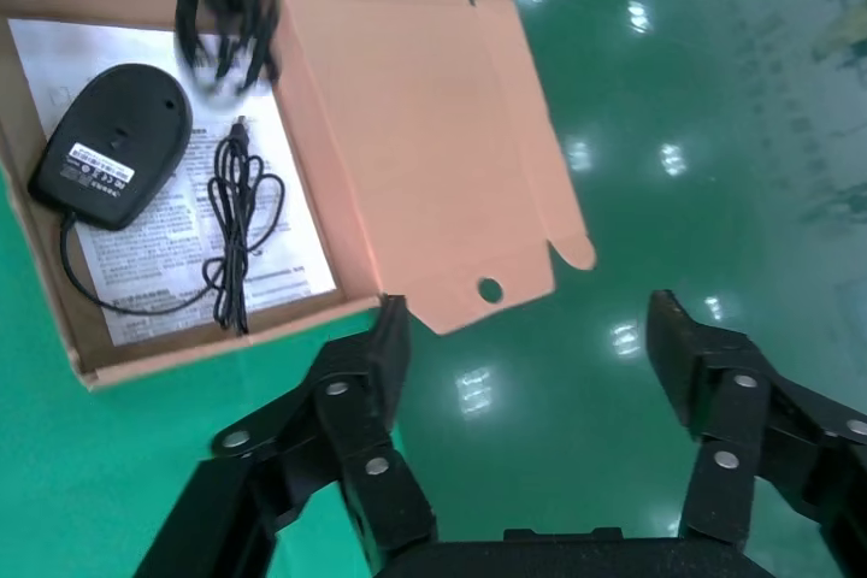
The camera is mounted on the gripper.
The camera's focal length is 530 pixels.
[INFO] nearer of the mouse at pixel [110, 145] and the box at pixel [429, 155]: mouse
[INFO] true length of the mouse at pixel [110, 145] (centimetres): 10.8
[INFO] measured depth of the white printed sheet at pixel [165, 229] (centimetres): 34.2
